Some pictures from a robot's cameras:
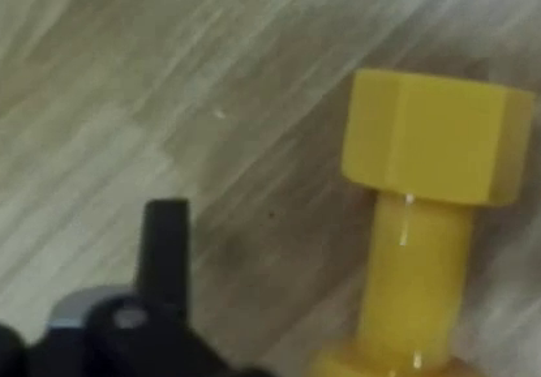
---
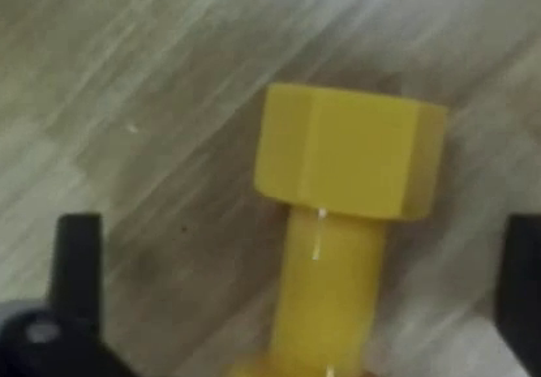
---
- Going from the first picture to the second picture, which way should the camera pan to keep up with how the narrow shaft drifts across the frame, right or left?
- left
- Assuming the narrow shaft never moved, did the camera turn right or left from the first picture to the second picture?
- right
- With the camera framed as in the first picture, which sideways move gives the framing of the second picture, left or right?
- right
